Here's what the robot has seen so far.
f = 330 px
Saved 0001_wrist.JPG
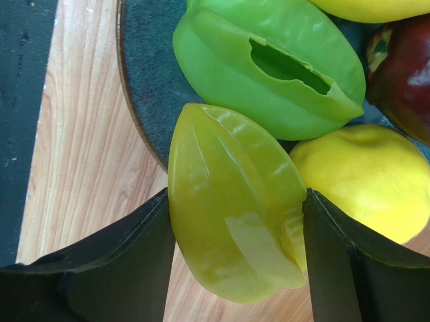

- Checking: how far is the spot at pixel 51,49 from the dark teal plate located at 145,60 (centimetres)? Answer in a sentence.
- They're about 5.0 cm apart.
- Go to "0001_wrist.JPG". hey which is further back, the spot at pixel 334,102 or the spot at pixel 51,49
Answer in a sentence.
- I think the spot at pixel 51,49.
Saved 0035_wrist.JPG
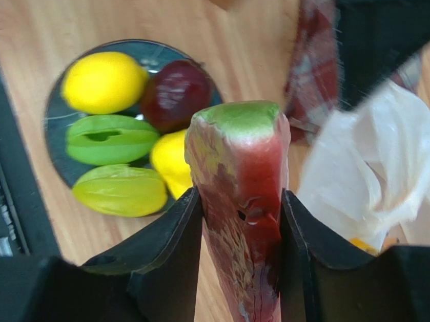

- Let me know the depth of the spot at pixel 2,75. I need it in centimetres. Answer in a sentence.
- I'd estimate 39.9 cm.
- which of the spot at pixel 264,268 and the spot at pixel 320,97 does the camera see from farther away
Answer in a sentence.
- I think the spot at pixel 320,97.
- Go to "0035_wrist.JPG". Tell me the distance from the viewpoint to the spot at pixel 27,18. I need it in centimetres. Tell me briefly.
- 40.3 cm or so.
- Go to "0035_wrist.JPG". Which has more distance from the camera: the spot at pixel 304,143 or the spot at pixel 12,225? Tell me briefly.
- The spot at pixel 304,143.
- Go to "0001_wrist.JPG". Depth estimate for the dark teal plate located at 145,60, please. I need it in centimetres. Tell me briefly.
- Depth: 14.7 cm.
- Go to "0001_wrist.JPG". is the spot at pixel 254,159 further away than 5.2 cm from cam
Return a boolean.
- True
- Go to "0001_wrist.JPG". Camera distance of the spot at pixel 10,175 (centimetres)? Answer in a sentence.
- It's 20.6 cm away.
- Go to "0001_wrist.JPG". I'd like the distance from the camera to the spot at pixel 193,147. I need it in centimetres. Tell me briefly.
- About 12.6 cm.
